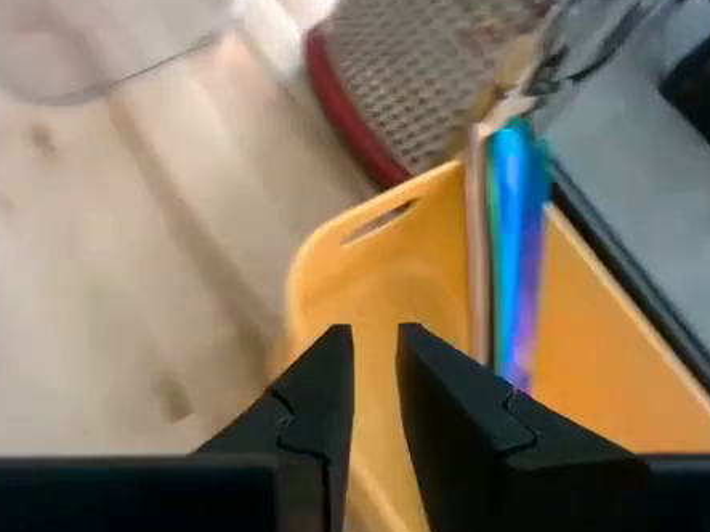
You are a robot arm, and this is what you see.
* **point-to-point distance the spot at [415, 383]–the thin blue stick at [513, 234] (millimeters):** 146
* **the thin blue stick at [513, 234] camera range (millimeters):** 218
* **lens-to-spot at [263, 140] distance (millimeters):** 294
* **the spot at [145, 261] distance from viewpoint (millimeters):** 233
* **the spot at [356, 154] camera distance (millimeters):** 310
